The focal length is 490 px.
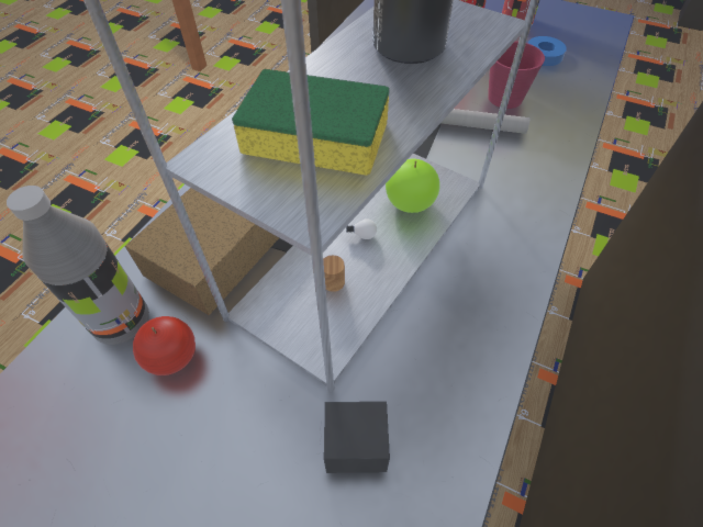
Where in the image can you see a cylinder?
[334,272]

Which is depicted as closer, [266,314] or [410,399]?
[410,399]

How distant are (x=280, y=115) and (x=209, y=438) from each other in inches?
13.38

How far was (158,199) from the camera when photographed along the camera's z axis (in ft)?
6.198

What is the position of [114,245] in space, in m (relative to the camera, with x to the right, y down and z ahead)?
(-0.856, -0.066, 1.755)

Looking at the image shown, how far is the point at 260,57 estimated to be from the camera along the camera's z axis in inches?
97.28

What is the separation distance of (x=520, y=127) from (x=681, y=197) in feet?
1.477

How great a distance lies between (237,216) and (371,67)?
0.246 meters

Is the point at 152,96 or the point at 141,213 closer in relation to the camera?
the point at 141,213

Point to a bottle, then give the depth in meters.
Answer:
(78,268), 0.464 meters

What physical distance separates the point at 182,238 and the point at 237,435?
23.7cm

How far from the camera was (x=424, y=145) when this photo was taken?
2.545 ft

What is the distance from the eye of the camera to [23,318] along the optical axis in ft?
5.172

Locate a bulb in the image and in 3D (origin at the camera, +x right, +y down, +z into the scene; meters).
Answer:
[364, 228], at (0.016, -0.045, 0.632)

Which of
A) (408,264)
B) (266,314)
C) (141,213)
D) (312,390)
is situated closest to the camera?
(312,390)

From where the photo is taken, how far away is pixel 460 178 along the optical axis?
28.37 inches

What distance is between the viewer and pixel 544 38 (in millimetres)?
930

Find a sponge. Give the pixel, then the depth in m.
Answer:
[334, 120], 0.368 m

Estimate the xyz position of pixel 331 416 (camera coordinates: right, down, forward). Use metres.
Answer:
(-0.020, 0.148, 0.468)

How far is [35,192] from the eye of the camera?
0.426 meters

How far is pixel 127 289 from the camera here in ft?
1.772
